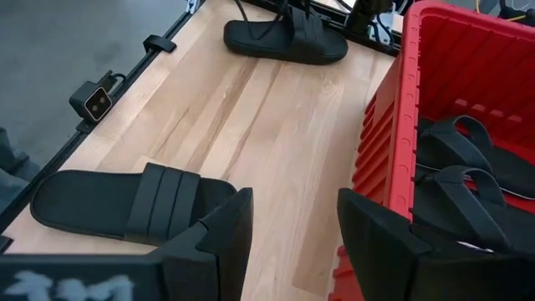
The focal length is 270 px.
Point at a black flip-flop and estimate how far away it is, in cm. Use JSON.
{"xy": [292, 38], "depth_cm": 54.0}
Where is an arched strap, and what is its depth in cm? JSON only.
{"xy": [465, 146], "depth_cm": 44.3}
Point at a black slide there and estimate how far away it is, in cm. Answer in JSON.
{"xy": [471, 216], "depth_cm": 39.5}
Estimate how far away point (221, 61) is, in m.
0.55
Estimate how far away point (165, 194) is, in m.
0.35
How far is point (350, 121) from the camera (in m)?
0.53
